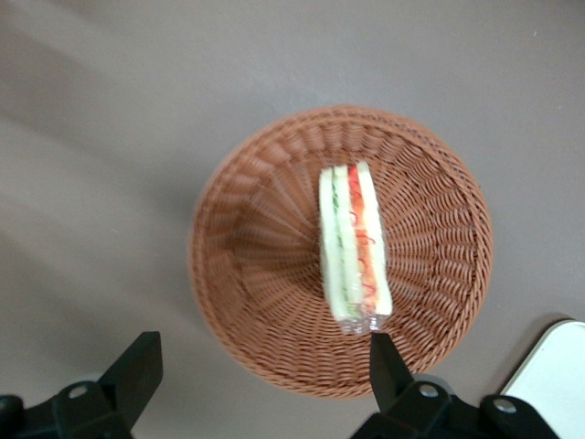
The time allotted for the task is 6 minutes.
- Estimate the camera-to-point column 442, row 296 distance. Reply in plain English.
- 0.373m or so.
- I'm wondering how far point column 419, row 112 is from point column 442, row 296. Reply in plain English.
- Estimated: 0.195m.
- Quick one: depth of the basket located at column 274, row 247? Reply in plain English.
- Close to 0.387m.
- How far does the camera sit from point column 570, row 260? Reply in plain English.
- Depth: 0.397m.
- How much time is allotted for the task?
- 6 minutes
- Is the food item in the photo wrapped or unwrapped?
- Wrapped in clear plastic
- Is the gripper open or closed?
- The gripper is open.
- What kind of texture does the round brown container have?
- Woven
